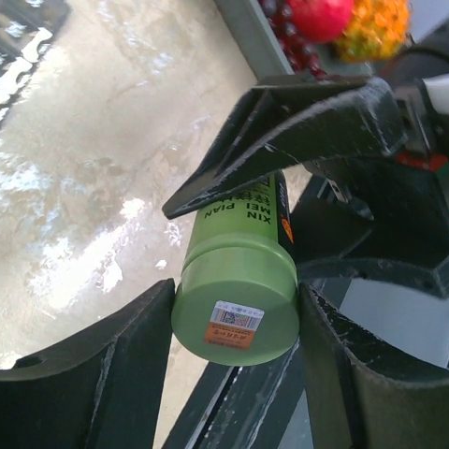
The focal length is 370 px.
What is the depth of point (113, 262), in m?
0.318
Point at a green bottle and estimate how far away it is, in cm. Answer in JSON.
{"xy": [234, 317], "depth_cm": 13.3}
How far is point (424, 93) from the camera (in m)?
0.120
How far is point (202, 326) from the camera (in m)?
0.116
